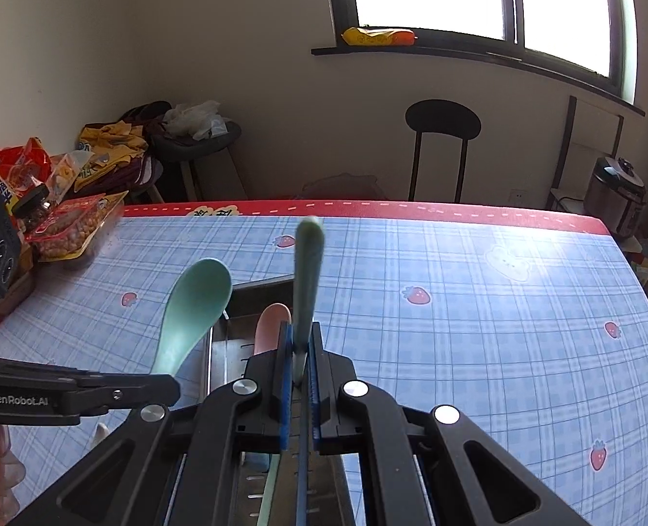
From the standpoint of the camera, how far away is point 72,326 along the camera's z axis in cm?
29.6

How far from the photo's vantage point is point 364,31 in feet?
2.591

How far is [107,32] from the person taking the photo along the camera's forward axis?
26.13 inches

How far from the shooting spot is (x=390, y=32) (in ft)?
2.506

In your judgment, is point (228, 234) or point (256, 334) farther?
point (228, 234)

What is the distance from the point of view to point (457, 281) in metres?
0.314

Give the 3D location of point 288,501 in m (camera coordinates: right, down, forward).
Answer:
(-0.022, 0.176, 0.168)

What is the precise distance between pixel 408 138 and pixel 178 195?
879 millimetres

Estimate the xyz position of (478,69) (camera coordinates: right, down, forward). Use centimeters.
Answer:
(57.1, -67.6, 79.1)

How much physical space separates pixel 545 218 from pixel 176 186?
3.521 feet

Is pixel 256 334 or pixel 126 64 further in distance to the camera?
pixel 126 64

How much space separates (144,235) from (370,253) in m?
0.366

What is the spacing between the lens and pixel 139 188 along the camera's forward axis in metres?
0.722

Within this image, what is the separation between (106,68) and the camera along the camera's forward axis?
2.413 ft

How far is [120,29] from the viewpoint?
71.7cm

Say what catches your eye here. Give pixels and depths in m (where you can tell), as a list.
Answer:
- black stool (443, 124): 0.813 m
- pale green chopstick (307, 270)

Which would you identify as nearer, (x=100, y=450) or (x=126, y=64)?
(x=100, y=450)

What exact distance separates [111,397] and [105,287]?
13.06 inches
